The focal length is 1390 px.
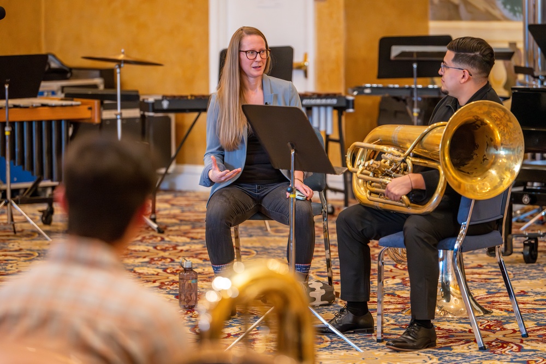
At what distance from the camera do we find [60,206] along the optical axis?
2.54 meters

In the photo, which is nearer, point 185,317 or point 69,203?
point 69,203

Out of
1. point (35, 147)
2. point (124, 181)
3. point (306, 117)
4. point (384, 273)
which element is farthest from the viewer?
point (35, 147)

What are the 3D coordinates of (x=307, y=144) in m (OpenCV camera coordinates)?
(0.14, -0.16, 5.80)

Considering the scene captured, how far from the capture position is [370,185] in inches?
255

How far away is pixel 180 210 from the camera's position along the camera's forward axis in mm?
13602

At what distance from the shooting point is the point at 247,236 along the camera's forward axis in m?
11.5

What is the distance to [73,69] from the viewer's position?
16484 millimetres

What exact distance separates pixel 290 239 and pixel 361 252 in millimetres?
465

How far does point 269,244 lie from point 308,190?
3.80 metres

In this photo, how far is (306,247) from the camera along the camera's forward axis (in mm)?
7047

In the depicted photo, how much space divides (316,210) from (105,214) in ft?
17.0

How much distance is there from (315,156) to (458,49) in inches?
45.5

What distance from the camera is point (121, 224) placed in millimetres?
2455

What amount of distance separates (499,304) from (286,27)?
301 inches

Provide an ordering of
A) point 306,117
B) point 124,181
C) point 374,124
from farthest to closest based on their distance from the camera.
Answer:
point 374,124 > point 306,117 > point 124,181

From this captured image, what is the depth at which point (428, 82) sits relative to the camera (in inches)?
612

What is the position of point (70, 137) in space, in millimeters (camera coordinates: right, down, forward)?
(-1805, -400, 12430)

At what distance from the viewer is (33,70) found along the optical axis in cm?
1029

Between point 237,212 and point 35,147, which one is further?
point 35,147

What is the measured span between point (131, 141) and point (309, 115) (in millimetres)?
9891

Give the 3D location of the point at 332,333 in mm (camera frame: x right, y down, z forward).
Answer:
(286, 732, 6719)

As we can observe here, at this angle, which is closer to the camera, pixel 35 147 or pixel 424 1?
pixel 35 147
